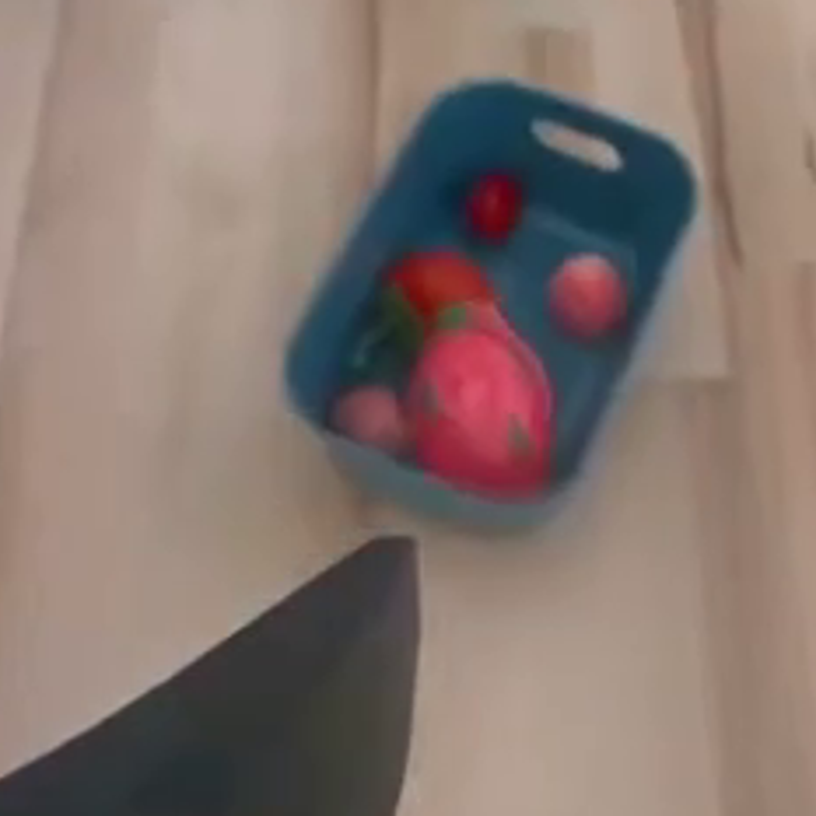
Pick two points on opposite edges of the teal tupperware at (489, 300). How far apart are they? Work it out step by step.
Actual size ≈ 11.5 cm
Endpoints: (350, 233), (631, 369)
Size in the image = sqrt((631 - 350)^2 + (369 - 233)^2) = 312 px
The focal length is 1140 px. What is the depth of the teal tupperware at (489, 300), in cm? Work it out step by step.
Depth = focal length * actual size / size in the image = 1140 * 11.5 / 312 = 42.0 cm
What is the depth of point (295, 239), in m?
0.449
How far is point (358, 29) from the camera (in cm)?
50.0
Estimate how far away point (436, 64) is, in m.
0.494
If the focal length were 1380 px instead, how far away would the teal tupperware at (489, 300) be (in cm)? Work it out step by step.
Depth = focal length * actual size / size in the image = 1380 * 11.5 / 312 = 50.9 cm
